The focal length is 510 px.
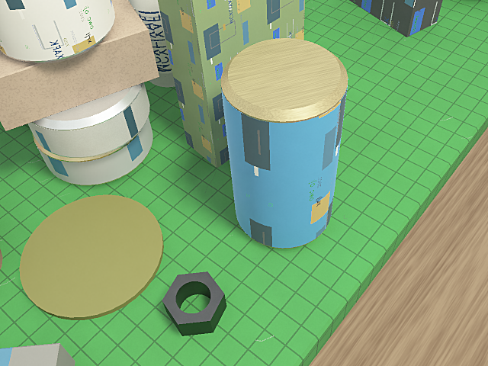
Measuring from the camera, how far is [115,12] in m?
0.333

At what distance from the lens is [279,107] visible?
0.808 ft

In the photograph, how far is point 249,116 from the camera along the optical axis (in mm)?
251

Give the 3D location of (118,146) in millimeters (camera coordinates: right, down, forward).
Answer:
(-86, -25, 351)

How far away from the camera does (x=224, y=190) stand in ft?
1.224

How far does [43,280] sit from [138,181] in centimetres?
9.8

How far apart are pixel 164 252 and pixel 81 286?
5.6 centimetres

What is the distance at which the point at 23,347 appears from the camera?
275 millimetres

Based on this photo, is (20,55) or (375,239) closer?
(20,55)

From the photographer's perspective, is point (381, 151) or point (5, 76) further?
point (381, 151)

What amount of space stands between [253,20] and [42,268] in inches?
8.28

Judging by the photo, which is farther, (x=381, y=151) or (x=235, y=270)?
(x=381, y=151)

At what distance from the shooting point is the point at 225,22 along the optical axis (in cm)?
30.6

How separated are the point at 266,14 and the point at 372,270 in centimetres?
17.8

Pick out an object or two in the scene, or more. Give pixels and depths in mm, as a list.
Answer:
- coaster (91, 257): 338 mm

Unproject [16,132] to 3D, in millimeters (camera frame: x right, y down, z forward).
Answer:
(-189, -42, 425)

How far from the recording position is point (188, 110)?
1.199ft

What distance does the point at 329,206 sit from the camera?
12.75 inches
